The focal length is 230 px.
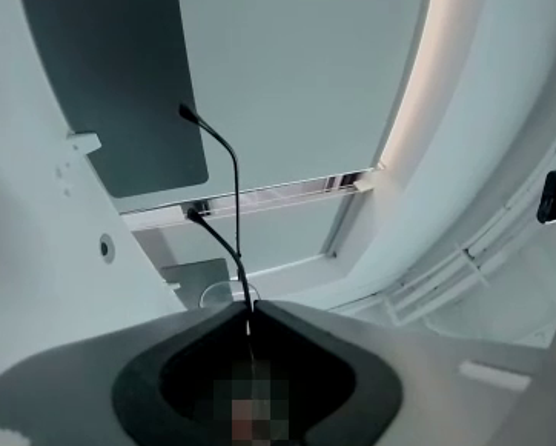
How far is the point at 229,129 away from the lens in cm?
63.4

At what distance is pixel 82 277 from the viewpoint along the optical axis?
1.129 ft

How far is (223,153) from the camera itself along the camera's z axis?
710 millimetres

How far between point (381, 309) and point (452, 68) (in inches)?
105.76

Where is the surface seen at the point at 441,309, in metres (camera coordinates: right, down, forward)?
(1.775, 0.972, 2.253)

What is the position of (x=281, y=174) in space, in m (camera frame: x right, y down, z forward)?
(0.016, -0.182, 0.859)

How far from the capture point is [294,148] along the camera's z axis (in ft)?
2.54

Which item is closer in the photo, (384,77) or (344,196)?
(384,77)

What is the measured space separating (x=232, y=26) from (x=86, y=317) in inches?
26.71

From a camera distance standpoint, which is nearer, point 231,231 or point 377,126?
point 377,126

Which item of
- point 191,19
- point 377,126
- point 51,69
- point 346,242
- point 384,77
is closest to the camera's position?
point 51,69

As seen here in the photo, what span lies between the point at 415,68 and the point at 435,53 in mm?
85

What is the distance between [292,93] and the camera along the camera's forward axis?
59.8 centimetres

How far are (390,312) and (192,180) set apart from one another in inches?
109.96

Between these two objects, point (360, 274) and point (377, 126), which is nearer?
point (377, 126)

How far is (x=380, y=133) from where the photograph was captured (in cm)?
83.5

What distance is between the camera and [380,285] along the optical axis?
2.26 metres

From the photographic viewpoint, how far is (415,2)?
44.7 centimetres

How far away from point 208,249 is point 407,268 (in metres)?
1.88

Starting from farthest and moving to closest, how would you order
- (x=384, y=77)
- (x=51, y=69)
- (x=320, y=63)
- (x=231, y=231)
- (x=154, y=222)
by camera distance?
(x=231, y=231) > (x=154, y=222) > (x=384, y=77) > (x=320, y=63) > (x=51, y=69)

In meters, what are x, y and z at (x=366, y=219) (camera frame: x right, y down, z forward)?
(0.495, -0.015, 1.279)

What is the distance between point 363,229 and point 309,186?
1.459 ft

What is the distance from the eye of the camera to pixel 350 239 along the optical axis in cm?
148.2
